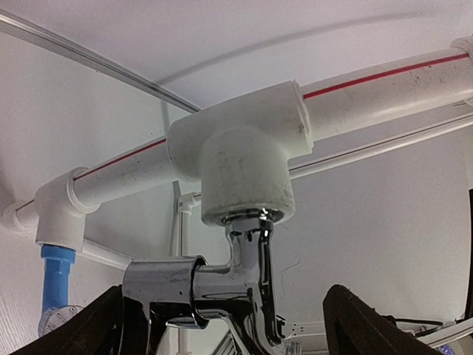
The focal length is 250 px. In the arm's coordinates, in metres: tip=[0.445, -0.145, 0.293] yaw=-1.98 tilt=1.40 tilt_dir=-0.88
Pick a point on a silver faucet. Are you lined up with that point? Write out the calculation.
Silver faucet: pixel (251, 259)
Going straight down, the gripper lands at: (231, 300)
Error right in the picture: about -0.010 m (measured parallel to the ground, though from here the point appears right of the landing spot)
Error up in the picture: about 0.013 m
Picture right, in the arm's axes = (cos(yaw), sin(yaw)) = (cos(-1.98), sin(-1.98)) = (-0.398, -0.917)
Picture up, in the arm's axes = (-sin(yaw), cos(yaw)) = (0.917, -0.398)
Move = error right * picture right + error up * picture up = -0.010 * (-0.398, -0.917) + 0.013 * (0.917, -0.398) = (0.016, 0.004) m
New position = tip + move = (0.445, -0.145) + (0.016, 0.004) = (0.461, -0.141) m
Length of the move = sqrt(0.016^2 + 0.004^2) = 0.016 m
Lined up (within 0.02 m)? 0.016 < 0.02, so yes
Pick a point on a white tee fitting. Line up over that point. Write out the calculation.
White tee fitting: pixel (244, 170)
Going straight down, the gripper lands at: (231, 300)
Error right in the picture: about -0.025 m (measured parallel to the ground, though from here the point appears right of the landing spot)
Error up in the picture: about 0.043 m
Picture right, in the arm's axes = (cos(yaw), sin(yaw)) = (cos(-1.98), sin(-1.98)) = (-0.398, -0.917)
Picture up, in the arm's axes = (-sin(yaw), cos(yaw)) = (0.917, -0.398)
Move = error right * picture right + error up * picture up = -0.025 * (-0.398, -0.917) + 0.043 * (0.917, -0.398) = (0.049, 0.006) m
New position = tip + move = (0.445, -0.145) + (0.049, 0.006) = (0.494, -0.139) m
Length of the move = sqrt(0.049^2 + 0.006^2) = 0.049 m
Already lined up (within 0.02 m)? 0.049 >= 0.02, so no
